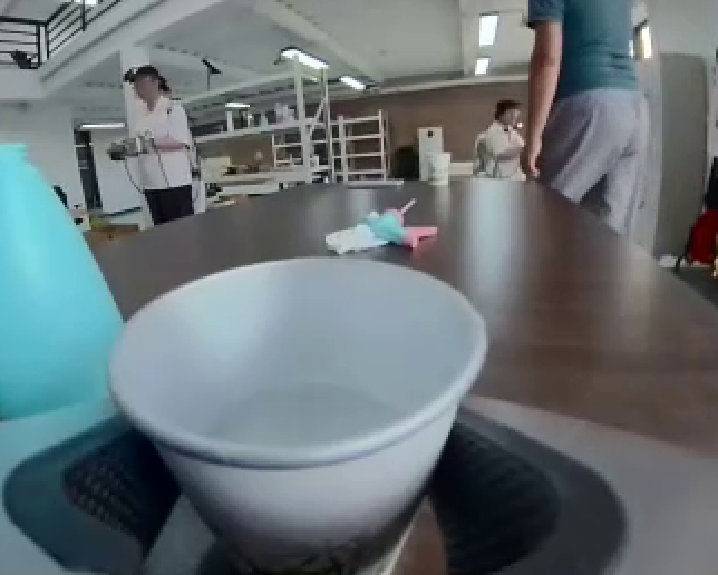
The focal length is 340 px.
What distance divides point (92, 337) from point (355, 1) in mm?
4091

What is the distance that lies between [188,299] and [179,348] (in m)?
0.013

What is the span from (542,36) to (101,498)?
4.235ft

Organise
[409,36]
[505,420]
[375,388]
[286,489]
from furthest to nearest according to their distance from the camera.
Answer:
[409,36] → [375,388] → [505,420] → [286,489]

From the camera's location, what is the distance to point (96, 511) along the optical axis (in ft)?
0.176

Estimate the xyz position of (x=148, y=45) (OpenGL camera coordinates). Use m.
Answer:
(-2.240, 2.600, -2.603)

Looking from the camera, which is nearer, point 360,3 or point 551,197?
point 551,197

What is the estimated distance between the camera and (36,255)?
102 mm

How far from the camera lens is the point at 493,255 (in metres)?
0.368

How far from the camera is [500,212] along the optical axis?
55.4cm

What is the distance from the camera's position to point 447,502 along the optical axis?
0.086 m

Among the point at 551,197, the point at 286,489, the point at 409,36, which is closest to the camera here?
the point at 286,489

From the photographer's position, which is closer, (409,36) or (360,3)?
(360,3)

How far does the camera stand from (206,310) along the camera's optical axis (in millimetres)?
87

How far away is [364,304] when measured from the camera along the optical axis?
9.9cm

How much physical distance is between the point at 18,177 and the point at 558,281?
15.11 inches

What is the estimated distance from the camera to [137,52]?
2522 millimetres

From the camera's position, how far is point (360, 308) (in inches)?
3.92

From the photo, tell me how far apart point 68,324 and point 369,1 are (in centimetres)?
411.3

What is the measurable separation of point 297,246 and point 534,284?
10.78 inches

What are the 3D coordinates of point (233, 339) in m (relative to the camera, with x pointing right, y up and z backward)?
(-0.036, -0.016, -0.094)

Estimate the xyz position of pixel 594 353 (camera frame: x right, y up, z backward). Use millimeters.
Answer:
(146, -44, -196)
